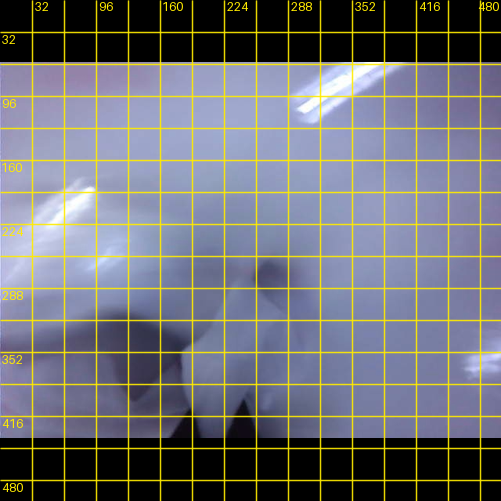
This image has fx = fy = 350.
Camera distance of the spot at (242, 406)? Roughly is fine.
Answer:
Roughly 8 centimetres
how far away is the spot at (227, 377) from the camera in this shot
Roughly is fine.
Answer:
Roughly 10 centimetres
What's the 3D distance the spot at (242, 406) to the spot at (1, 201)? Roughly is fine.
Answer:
Roughly 9 centimetres
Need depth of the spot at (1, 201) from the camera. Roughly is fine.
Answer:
Roughly 10 centimetres
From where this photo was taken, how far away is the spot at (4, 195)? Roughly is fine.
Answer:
Roughly 10 centimetres
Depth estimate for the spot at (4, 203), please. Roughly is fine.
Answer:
Roughly 10 centimetres
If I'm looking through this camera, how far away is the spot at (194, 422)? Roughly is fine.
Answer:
Roughly 8 centimetres
